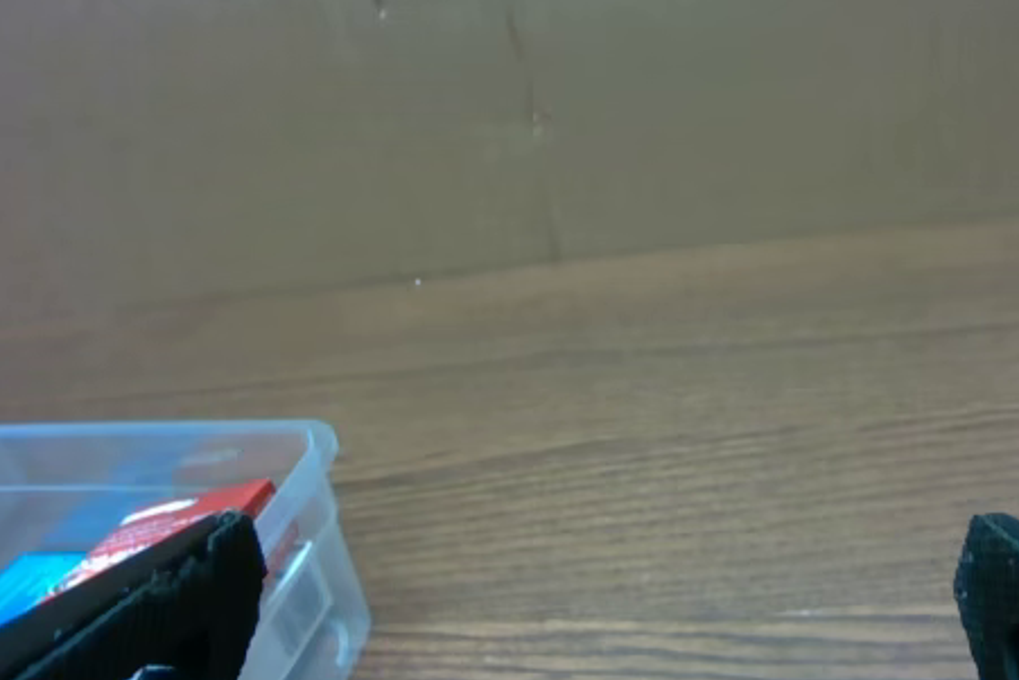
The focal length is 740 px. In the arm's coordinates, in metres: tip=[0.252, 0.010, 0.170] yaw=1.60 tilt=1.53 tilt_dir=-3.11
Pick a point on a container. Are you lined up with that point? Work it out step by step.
Container: at (1, 491)
Going straight down, the gripper lands: below the picture
Gap right in the picture ≈ -0.305 m
Gap up in the picture ≈ 0.192 m
Picture right, in the arm's axes = (cos(yaw), sin(yaw)) = (cos(1.60), sin(1.60)) = (-0.029, 1.000)
Picture up, in the arm's axes = (-sin(yaw), cos(yaw)) = (-1.000, -0.029)
Move = gap right * picture right + gap up * picture up = -0.305 * (-0.029, 1.000) + 0.192 * (-1.000, -0.029) = (-0.183, -0.311) m
New position = tip + move = (0.252, 0.010) + (-0.183, -0.311) = (0.069, -0.301) m
Length of the move = sqrt((-0.183)^2 + (-0.311)^2) = 0.361 m
Lined up (within 0.02 m)? 0.361 >= 0.02, so no
